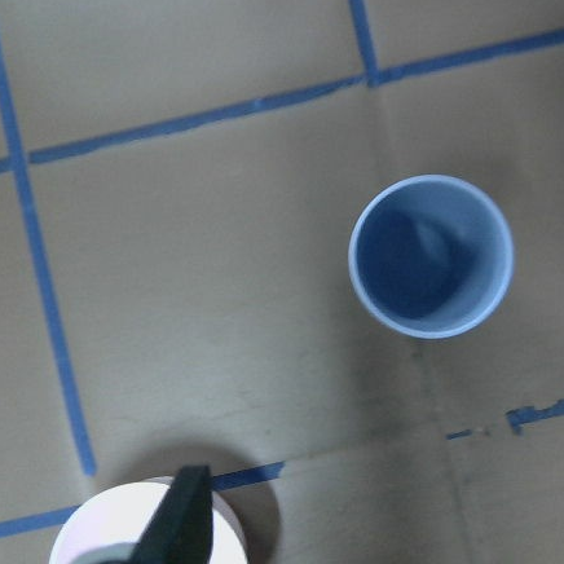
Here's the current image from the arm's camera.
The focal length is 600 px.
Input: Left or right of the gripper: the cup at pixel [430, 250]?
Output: Right
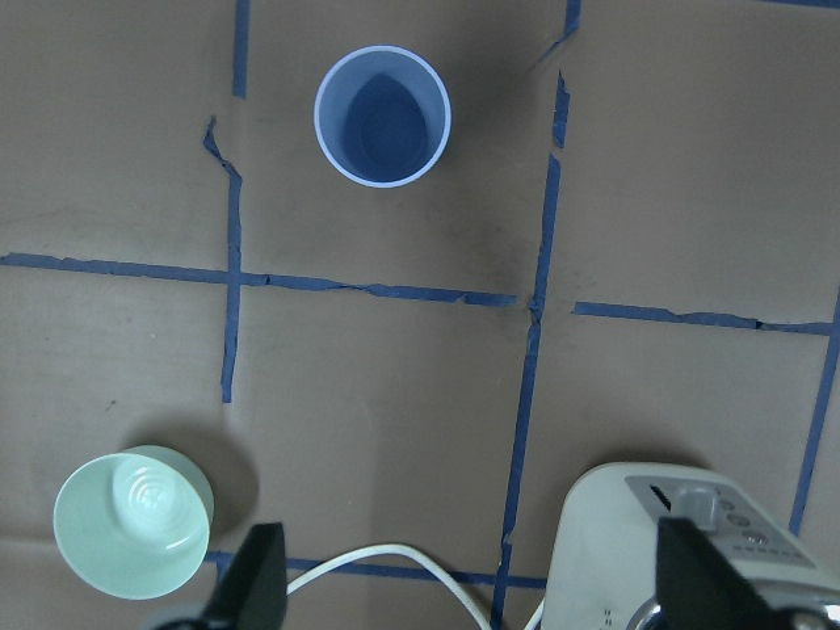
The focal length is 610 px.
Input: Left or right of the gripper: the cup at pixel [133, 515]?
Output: Left
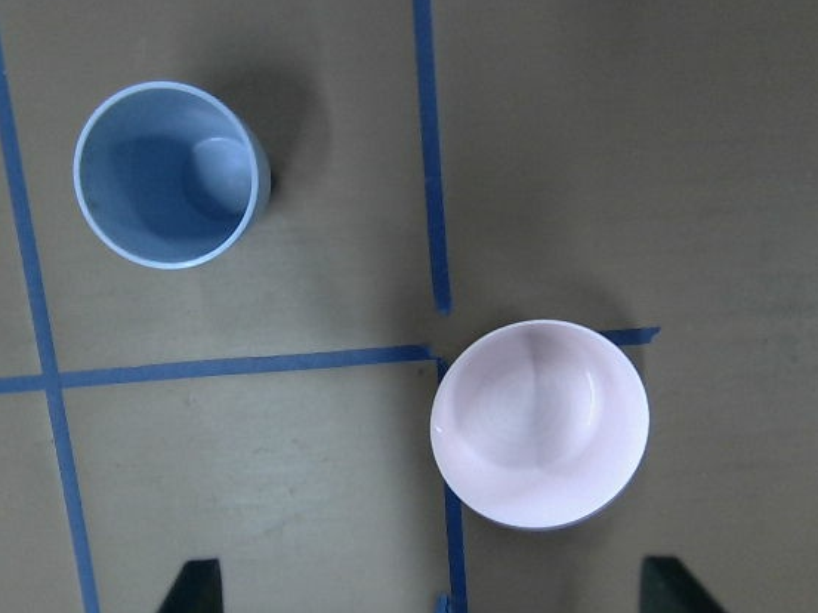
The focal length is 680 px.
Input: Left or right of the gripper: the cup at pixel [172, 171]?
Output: Left
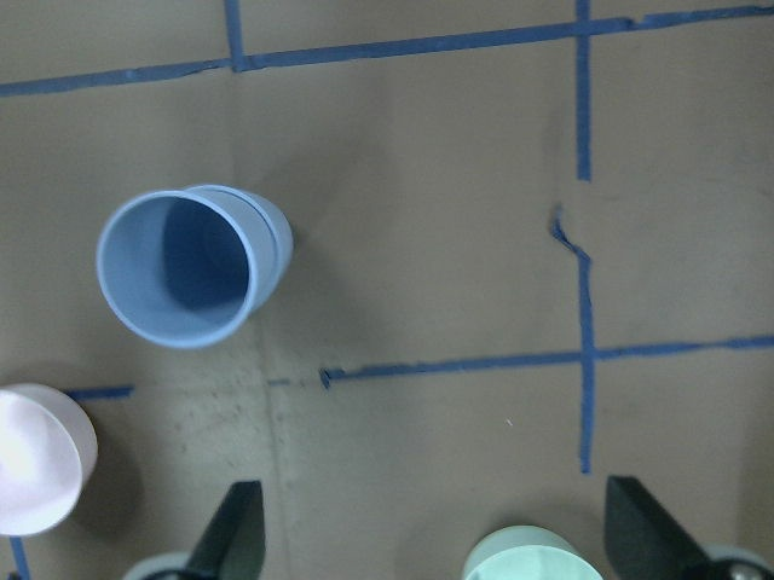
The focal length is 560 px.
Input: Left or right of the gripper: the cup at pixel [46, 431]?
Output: Left
